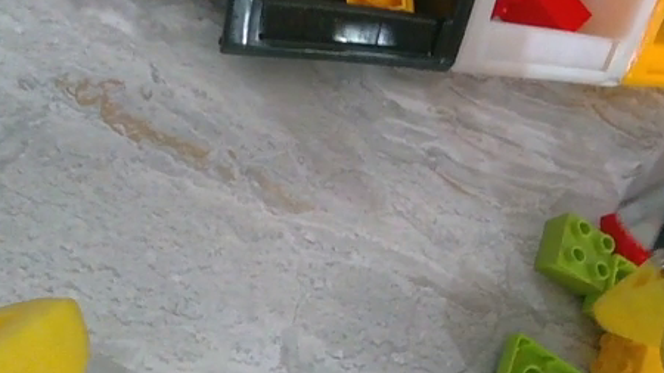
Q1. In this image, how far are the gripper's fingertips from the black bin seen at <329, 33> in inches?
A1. 7.6

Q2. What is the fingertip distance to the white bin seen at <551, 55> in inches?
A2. 10.4

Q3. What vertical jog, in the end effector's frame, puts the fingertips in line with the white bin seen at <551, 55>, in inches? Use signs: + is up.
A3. -1.5

